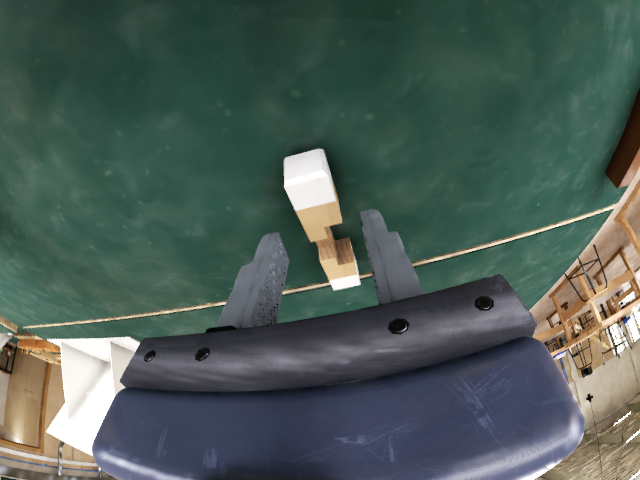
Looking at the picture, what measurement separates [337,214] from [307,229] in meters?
0.024

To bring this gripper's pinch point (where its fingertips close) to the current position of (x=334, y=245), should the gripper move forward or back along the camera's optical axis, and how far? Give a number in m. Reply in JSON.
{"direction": "forward", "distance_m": 0.079}

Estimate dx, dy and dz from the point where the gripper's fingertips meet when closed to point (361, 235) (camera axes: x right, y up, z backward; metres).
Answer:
(0.034, 0.002, -0.088)

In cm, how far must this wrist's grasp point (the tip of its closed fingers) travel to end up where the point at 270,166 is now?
6.0

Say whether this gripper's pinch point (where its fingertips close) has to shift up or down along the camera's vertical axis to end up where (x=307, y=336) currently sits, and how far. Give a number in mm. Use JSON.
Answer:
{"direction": "down", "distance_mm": 24}

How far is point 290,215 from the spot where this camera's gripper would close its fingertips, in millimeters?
66

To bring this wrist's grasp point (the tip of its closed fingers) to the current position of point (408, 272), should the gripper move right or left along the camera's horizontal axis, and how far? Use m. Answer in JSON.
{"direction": "right", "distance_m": 0.029}

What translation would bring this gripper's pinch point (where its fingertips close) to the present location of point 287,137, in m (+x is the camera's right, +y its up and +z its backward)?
(-0.021, 0.059, -0.003)

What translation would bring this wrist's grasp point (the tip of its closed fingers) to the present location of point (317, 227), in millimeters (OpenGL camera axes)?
(-3, 7, -33)

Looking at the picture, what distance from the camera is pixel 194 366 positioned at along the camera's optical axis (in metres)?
0.063

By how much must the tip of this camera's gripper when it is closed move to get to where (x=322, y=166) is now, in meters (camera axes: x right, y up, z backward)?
(0.000, 0.040, 0.001)

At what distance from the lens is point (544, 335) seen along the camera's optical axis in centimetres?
375.5

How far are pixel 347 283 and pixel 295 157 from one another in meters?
0.135

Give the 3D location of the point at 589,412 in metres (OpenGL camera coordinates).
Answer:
(13.492, -8.636, -7.554)

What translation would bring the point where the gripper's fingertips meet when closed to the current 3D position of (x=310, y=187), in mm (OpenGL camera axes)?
(-7, 28, -3)

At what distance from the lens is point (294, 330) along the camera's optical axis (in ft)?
0.219

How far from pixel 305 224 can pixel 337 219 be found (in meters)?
0.021

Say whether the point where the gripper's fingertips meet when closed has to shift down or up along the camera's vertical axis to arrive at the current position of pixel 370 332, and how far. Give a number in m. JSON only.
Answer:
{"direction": "down", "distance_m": 0.022}

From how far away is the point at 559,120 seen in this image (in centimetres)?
14.9

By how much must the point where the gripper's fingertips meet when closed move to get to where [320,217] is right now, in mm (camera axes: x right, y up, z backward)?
(-1, 13, -25)
